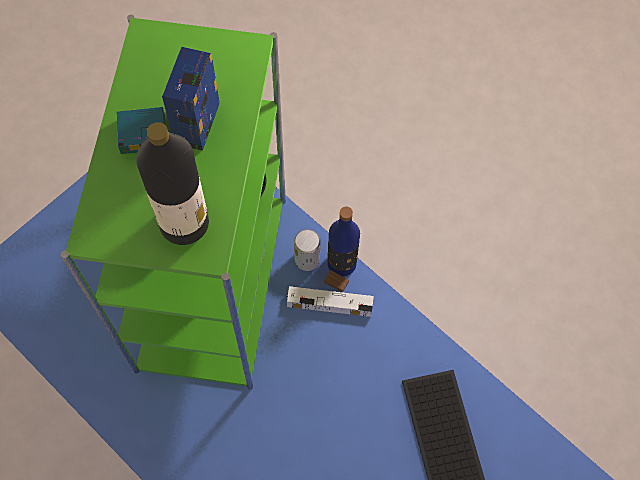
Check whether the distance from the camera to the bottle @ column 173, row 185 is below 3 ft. Nope.
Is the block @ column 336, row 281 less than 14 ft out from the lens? Yep.
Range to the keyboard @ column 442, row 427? 7.2 ft.
